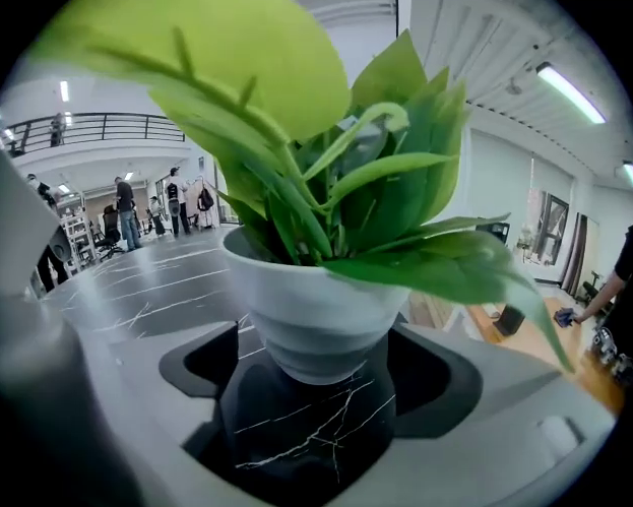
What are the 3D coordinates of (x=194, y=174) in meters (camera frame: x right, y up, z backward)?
(-3.620, 2.345, -3.525)

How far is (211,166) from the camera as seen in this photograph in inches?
137.64

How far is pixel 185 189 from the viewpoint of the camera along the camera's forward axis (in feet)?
10.795

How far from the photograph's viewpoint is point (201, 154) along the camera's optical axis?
3.343 meters

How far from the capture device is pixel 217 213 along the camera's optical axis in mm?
4008

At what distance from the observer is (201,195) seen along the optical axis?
3443 mm

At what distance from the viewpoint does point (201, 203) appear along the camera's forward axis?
3.508 metres

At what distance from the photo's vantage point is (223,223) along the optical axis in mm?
4167

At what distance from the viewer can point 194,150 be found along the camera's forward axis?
332.8 cm

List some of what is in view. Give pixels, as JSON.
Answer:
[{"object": "white pot", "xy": [310, 319]}]
